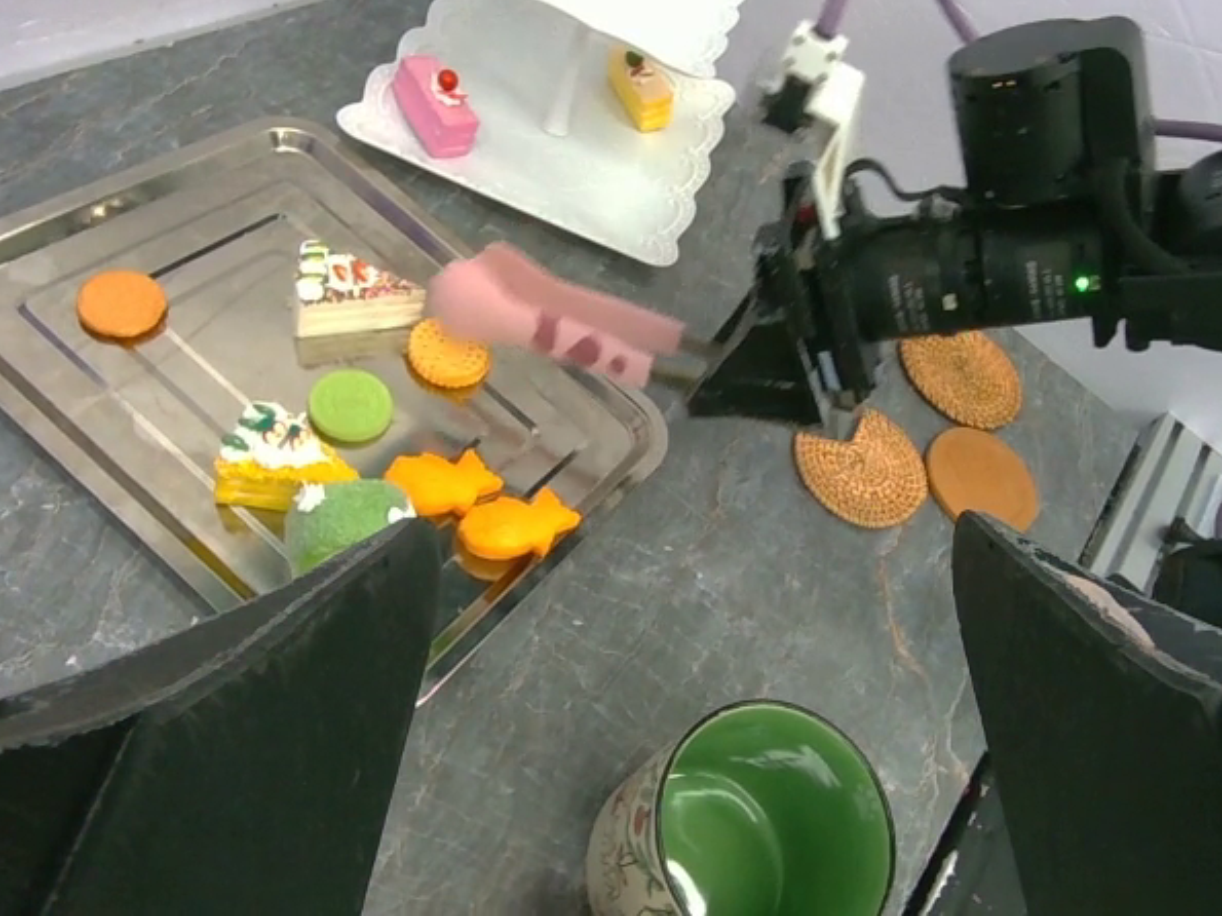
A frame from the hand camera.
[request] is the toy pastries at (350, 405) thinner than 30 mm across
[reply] no
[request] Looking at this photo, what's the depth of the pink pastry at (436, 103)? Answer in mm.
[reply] 598 mm
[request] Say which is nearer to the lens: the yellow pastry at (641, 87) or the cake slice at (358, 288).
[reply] the cake slice
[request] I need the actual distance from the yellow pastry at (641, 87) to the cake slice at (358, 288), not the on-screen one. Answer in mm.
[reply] 316 mm
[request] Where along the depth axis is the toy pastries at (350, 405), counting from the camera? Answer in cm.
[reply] 48.9 cm
